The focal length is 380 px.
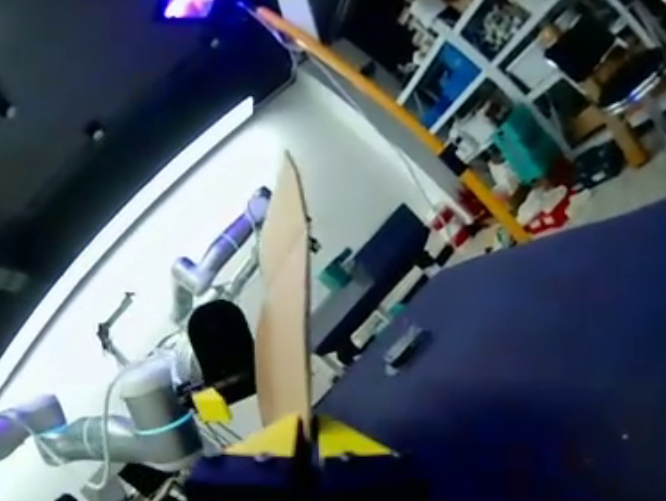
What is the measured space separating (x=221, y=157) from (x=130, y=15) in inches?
65.18

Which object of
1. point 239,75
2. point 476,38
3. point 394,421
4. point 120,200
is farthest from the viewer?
point 239,75

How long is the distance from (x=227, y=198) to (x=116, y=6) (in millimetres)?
1984

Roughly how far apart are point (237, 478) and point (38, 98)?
297.4 cm

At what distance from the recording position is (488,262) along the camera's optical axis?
63.7 centimetres

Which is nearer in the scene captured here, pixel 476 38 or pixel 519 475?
pixel 519 475

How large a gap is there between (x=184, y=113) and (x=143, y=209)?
1.070 metres

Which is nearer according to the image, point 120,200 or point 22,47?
point 22,47

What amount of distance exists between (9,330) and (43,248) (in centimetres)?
94.3

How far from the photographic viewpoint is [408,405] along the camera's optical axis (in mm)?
463

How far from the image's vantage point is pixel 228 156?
3.410 metres

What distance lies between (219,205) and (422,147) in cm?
202.2

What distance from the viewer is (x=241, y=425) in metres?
2.861

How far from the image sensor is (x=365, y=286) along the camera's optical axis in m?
1.522

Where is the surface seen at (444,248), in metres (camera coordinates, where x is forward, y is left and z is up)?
(3.602, -1.109, 0.025)

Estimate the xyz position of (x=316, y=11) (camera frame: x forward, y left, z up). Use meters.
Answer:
(3.178, 0.119, 2.391)

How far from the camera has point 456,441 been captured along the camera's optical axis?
1.051ft

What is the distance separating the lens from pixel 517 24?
1.908 meters

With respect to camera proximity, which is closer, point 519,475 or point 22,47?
point 519,475

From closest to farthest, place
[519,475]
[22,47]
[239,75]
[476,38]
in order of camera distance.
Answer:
[519,475] < [22,47] < [476,38] < [239,75]

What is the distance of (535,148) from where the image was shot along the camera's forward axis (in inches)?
90.27

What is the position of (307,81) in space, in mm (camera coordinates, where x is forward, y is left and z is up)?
(3607, 242, 1769)

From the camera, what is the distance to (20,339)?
96.90 inches
